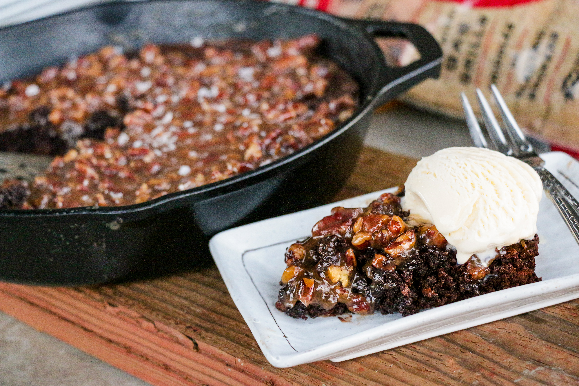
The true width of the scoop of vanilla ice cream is 6 centimetres.
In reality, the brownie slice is 5 centimetres wide.
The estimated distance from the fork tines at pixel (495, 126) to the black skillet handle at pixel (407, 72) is 5 centimetres.
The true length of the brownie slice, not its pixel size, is 10 centimetres.
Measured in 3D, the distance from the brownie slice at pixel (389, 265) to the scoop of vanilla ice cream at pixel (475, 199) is 4 centimetres.
